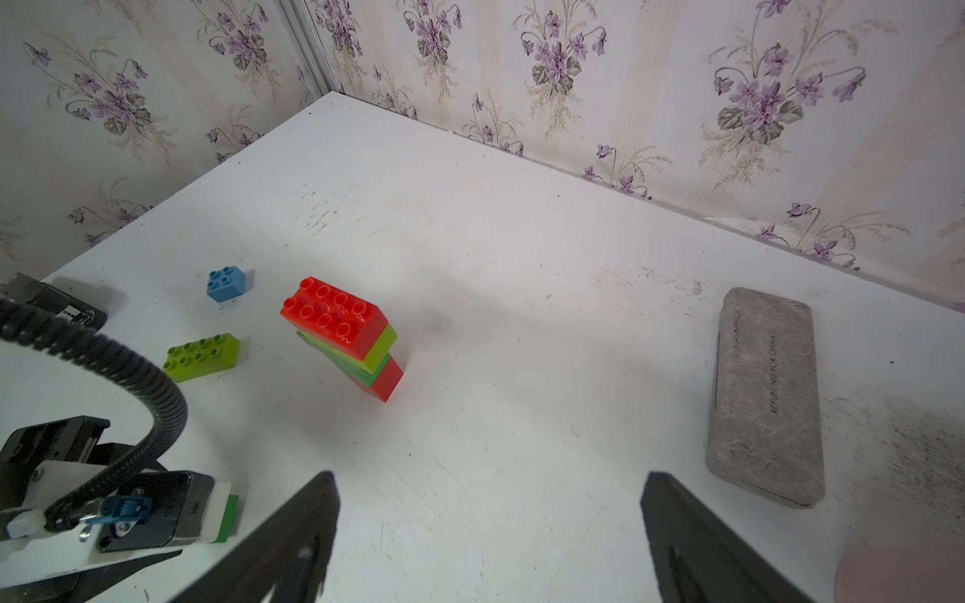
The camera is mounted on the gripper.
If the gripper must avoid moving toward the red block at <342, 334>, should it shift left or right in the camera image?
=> Right.
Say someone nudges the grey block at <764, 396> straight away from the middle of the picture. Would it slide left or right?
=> Right.
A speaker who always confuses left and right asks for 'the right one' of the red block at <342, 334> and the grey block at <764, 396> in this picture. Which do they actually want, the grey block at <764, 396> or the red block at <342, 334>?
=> The red block.
